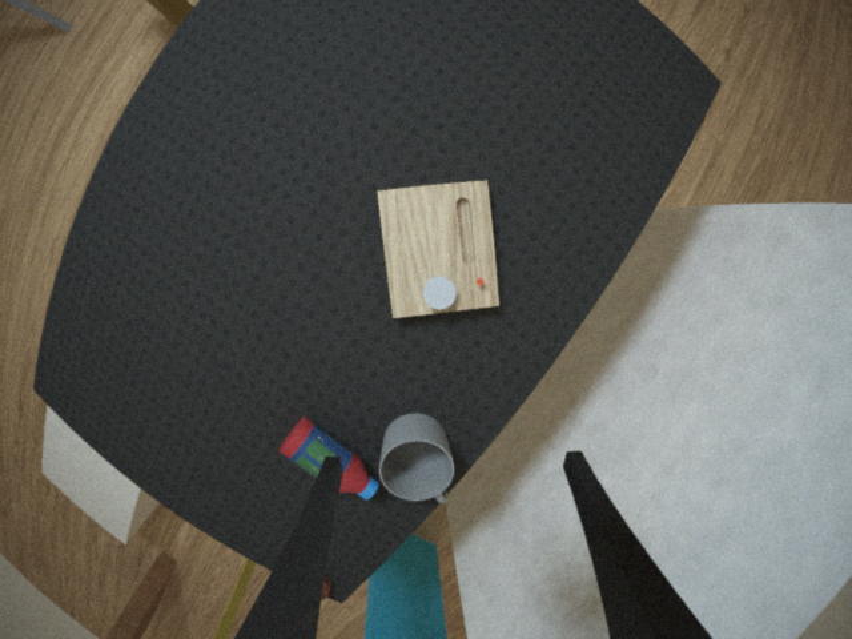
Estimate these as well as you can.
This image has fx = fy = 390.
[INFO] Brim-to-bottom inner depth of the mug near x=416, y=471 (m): 0.069
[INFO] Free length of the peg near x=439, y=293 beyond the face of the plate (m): 0.013
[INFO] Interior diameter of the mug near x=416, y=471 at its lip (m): 0.083
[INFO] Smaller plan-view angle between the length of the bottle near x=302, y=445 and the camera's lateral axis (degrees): 41
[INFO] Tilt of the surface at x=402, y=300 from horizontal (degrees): 0
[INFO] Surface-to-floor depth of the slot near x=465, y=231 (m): 0.008
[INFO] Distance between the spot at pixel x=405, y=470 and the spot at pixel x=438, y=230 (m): 0.310
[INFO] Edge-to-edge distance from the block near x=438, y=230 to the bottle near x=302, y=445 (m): 0.169
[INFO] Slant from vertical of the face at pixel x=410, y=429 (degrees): 1
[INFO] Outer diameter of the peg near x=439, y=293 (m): 0.036
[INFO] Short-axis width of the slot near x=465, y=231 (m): 0.015
